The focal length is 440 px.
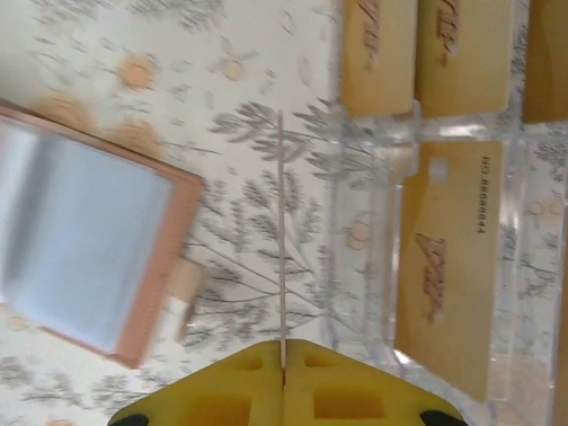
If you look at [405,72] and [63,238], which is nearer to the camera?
[405,72]

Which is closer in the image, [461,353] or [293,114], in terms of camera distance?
[461,353]

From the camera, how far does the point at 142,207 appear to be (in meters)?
0.214

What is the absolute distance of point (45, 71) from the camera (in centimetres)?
21.9

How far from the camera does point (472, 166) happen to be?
14.4 centimetres

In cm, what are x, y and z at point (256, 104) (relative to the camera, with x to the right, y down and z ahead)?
(-1.3, -5.2, 21.0)

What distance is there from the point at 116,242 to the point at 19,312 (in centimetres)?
6.6

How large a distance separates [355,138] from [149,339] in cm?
14.6

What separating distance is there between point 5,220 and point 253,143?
131 mm

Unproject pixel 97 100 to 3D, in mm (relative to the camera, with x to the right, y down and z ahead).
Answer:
(-94, -57, 218)

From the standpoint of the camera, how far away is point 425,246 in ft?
0.550

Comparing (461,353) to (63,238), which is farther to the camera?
(63,238)

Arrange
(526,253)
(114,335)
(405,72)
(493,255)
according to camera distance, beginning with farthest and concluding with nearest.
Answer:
(114,335)
(526,253)
(405,72)
(493,255)

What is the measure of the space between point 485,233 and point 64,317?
0.205 meters

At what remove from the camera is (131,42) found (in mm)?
213

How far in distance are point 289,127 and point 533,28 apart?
0.349ft

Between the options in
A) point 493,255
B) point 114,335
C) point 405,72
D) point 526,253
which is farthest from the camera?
point 114,335

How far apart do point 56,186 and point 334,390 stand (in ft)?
0.627

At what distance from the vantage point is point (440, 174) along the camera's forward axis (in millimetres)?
158

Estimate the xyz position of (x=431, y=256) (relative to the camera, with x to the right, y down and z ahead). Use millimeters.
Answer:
(54, 16, 164)

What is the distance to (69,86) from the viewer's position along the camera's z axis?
0.219 meters

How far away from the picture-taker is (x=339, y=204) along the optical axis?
0.212 metres

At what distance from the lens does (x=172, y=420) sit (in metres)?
0.063
